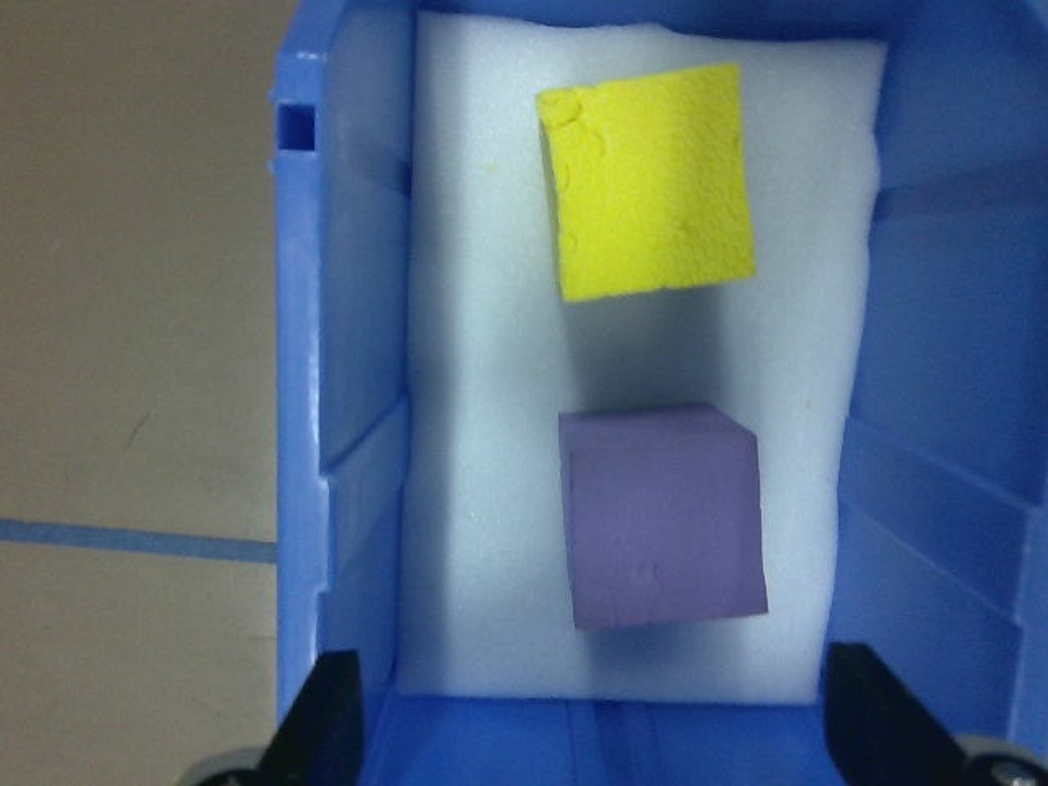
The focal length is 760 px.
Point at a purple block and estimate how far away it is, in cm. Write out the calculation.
Location: (664, 516)
Opposite edges: (565, 524), (760, 508)
Span in pixels = sqrt((760 - 565)^2 + (524 - 508)^2) = 196 px
Physical span: about 6.0 cm
Depth = focal length * physical span / span in pixels = 760 * 6.0 / 196 = 23.3 cm
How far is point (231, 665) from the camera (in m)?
0.344
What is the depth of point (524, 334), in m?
0.284
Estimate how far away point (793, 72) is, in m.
0.272
